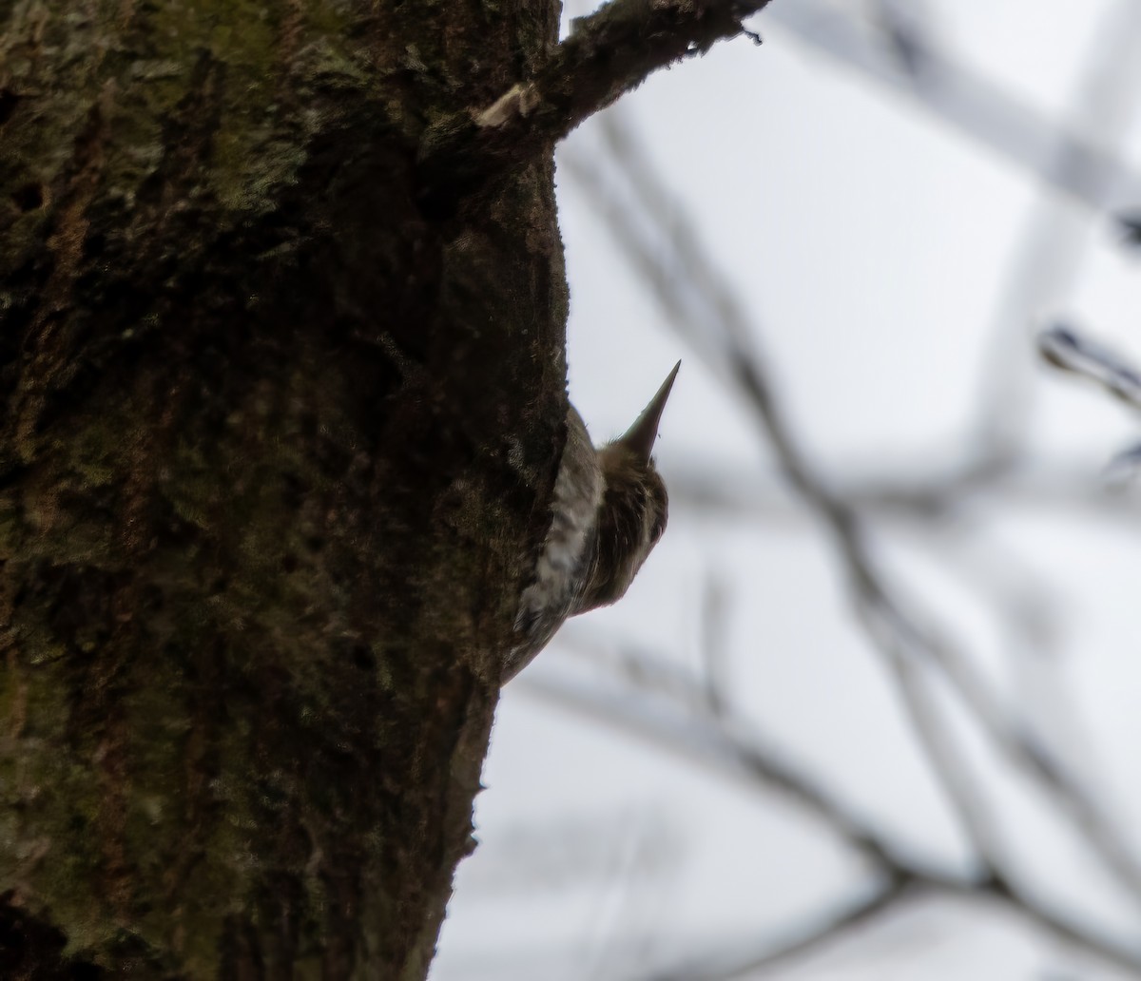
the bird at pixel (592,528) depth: 31 centimetres
